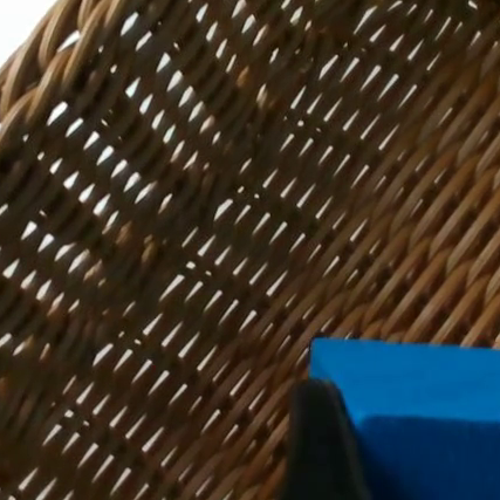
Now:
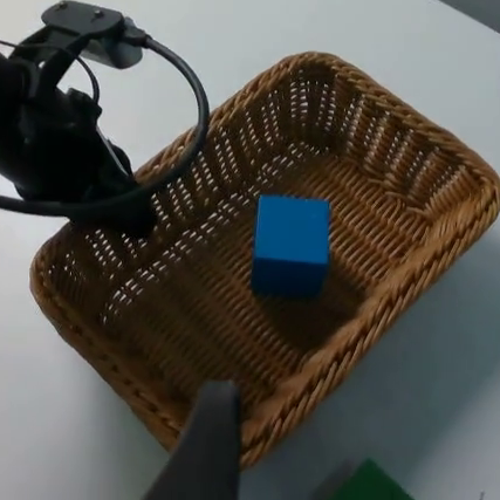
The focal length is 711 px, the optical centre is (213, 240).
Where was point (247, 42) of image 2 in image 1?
out of view
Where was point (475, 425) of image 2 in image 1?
out of view
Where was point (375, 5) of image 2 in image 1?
out of view
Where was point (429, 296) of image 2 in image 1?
out of view
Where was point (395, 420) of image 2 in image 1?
out of view
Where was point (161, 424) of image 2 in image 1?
out of view
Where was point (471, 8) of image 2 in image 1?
out of view
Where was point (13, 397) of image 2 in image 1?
out of view
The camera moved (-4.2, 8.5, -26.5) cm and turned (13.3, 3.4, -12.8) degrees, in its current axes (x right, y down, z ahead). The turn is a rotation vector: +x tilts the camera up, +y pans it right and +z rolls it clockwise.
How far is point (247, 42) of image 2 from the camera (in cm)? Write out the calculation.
Match in image 1: out of view, so can't triangulate
Estimated depth ≈ 68.9 cm
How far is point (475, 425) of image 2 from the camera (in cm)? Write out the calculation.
Match in image 1: out of view, so can't triangulate
Estimated depth ≈ 47.5 cm
